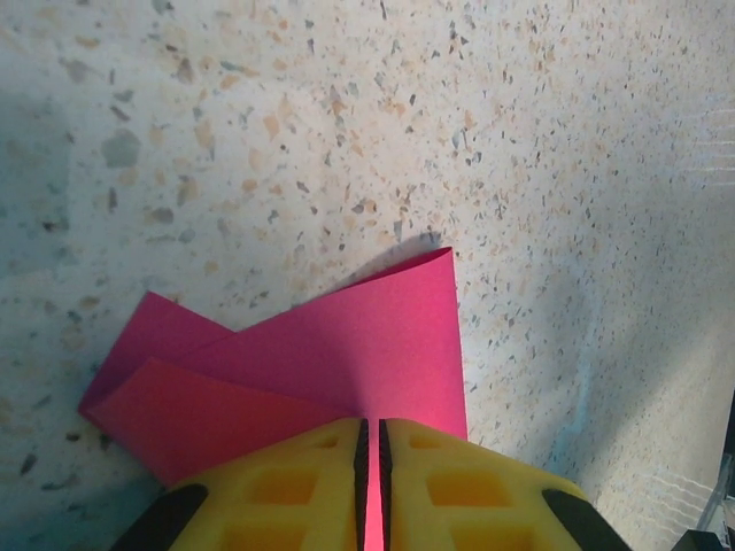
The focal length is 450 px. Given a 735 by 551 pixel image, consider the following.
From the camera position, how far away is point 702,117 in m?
0.25

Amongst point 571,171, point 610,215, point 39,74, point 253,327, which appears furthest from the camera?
point 610,215

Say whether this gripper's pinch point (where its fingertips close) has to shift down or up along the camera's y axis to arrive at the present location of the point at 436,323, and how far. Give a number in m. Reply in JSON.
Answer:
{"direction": "up", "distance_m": 0.023}

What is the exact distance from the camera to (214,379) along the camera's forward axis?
2.80 inches

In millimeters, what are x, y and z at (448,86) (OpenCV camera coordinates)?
(18, -42, 101)

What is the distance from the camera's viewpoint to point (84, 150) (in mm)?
56

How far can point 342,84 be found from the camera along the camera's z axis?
0.08 meters

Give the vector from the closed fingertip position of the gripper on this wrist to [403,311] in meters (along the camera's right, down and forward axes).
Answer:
(0.007, -0.026, 0.004)

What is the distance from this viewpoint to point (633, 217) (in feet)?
0.65

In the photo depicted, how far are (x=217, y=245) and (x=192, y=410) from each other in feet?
0.09

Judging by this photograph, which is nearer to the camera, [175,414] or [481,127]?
[175,414]

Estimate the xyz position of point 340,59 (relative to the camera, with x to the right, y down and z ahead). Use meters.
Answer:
(-0.005, -0.039, 0.080)

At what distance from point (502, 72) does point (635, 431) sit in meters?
0.23

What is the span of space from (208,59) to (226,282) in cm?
3.3

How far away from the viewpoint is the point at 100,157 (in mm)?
57

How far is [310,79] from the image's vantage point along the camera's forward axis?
76 millimetres

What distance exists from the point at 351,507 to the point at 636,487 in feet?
0.95

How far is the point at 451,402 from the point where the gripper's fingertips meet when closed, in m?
0.03

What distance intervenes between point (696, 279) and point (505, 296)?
251mm

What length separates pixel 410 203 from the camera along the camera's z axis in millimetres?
98

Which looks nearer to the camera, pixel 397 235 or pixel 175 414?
pixel 175 414

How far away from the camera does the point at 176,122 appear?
0.06m

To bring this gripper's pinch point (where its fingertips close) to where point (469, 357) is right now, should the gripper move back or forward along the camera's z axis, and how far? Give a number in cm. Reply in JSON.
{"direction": "forward", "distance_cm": 3.0}

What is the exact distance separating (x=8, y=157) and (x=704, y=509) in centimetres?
67.5

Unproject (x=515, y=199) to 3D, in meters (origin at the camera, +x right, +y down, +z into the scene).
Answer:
(0.042, -0.022, 0.127)

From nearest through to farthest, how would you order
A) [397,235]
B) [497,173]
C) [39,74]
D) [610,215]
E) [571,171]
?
[39,74] < [397,235] < [497,173] < [571,171] < [610,215]

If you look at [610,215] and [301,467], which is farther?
[610,215]
